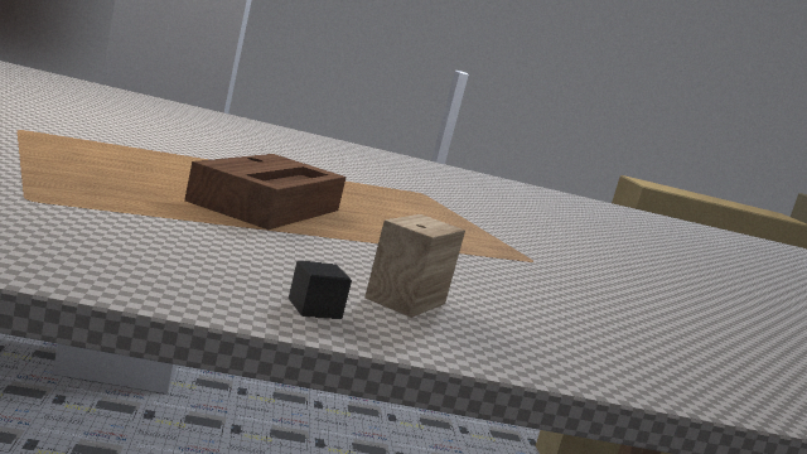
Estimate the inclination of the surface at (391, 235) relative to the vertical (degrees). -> 0°
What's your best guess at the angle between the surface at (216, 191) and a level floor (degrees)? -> 90°
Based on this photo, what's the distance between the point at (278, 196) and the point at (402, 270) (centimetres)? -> 20 cm
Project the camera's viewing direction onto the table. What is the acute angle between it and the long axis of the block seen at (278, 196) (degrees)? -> 16°
